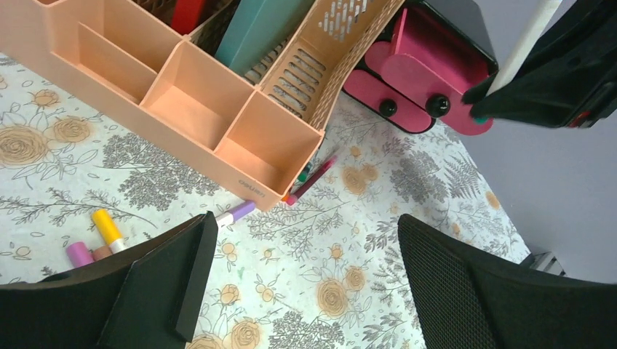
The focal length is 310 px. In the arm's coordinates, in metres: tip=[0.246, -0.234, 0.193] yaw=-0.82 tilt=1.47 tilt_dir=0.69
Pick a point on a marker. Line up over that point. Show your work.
Marker: at (101, 218)
Going straight down, the gripper lands at: (205, 295)
Offset right in the image ≈ -0.098 m
Offset up in the image ≈ 0.048 m
Image right, in the arm's axes = (cos(yaw), sin(yaw)) = (cos(-0.82), sin(-0.82)) = (0.682, -0.731)
Image up, in the arm's axes = (-sin(yaw), cos(yaw)) = (0.731, 0.682)
Move = offset right × image right + offset up × image up = -0.098 × (0.682, -0.731) + 0.048 × (0.731, 0.682) = (-0.032, 0.104) m
New position = tip + move = (0.246, -0.234) + (-0.032, 0.104) = (0.214, -0.130) m
Distance to move = √((-0.032)² + 0.104²) = 0.109 m
Lined up before moving (within 0.02 m)? 0.109 ≥ 0.02, so no
